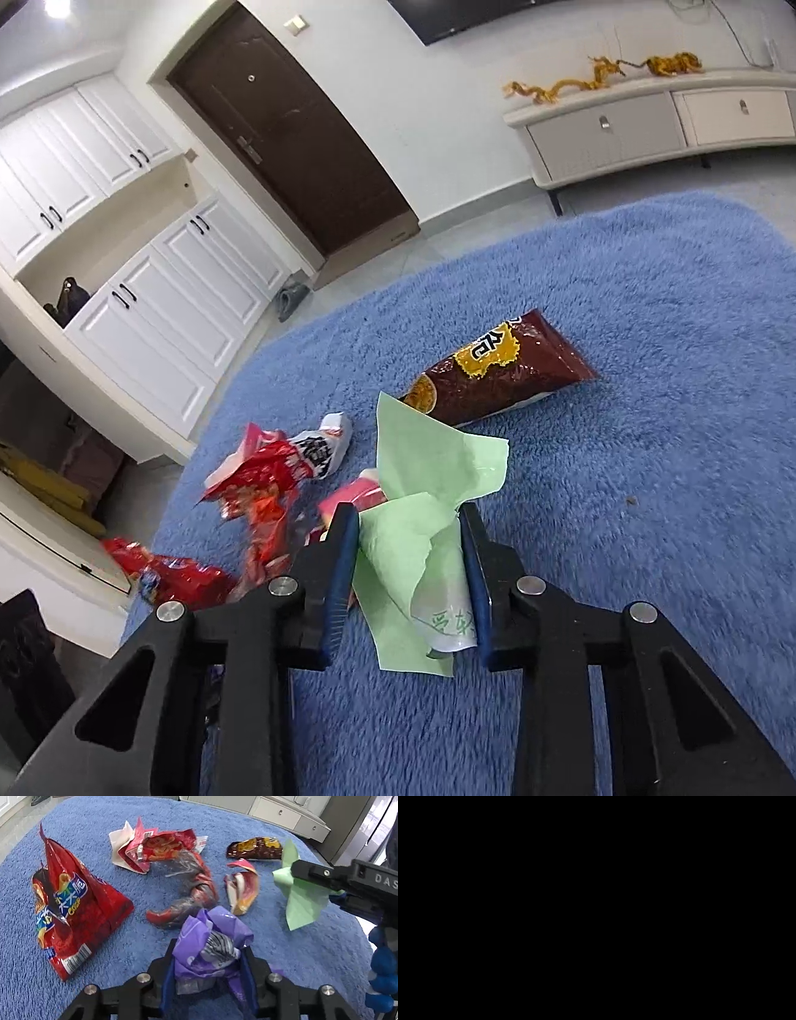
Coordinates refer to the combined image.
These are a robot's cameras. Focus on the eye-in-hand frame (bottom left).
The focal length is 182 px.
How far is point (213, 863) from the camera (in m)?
0.229
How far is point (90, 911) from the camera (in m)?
0.099
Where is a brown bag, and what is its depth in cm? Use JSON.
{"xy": [256, 849], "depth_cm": 25.0}
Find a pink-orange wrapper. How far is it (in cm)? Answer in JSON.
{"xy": [241, 889], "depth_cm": 17.7}
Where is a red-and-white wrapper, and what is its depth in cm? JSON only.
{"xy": [153, 847], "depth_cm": 16.1}
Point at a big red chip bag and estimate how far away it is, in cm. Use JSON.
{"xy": [73, 904], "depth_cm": 8.6}
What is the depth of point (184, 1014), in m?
0.103
